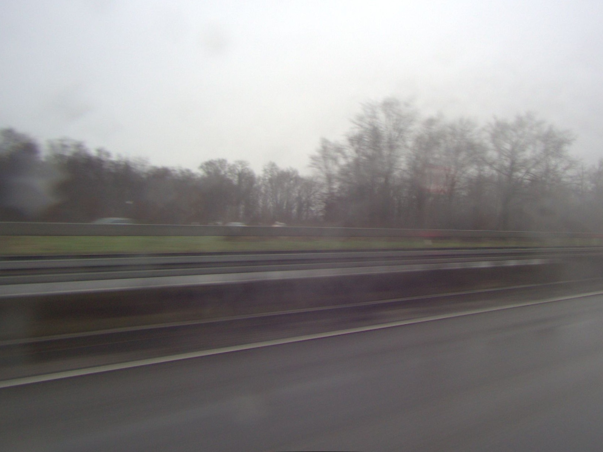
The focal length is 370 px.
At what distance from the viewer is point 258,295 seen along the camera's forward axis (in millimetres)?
6929

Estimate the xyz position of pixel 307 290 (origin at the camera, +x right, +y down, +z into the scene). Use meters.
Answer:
(0.13, 1.24, 7.38)

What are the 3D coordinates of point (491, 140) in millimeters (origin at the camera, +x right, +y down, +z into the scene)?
(4666, -2011, 8872)

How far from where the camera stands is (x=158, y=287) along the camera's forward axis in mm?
5993

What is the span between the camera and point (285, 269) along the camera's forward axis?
7898 mm

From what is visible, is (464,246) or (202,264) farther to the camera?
(464,246)

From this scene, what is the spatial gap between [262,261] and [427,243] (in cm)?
2271

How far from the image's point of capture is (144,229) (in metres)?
6.16

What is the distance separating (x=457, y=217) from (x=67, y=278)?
8409mm

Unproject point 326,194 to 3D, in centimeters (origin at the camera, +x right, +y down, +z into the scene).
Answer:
(385, -464, 5647)

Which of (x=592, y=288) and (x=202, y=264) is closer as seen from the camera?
(x=202, y=264)

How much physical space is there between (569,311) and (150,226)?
7.40m

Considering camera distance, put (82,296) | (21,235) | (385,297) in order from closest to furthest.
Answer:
(21,235) < (82,296) < (385,297)

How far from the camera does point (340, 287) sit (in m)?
7.25

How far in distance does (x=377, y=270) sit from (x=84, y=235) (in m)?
6.55

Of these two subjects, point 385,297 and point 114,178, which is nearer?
point 114,178

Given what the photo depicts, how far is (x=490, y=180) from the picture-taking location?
8966mm

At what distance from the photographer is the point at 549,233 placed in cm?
1225

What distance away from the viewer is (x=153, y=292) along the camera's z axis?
19.9 feet

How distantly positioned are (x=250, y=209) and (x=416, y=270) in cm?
490

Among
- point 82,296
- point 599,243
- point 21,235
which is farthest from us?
point 599,243

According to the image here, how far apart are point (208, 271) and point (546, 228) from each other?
11428 millimetres

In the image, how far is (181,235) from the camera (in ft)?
21.0
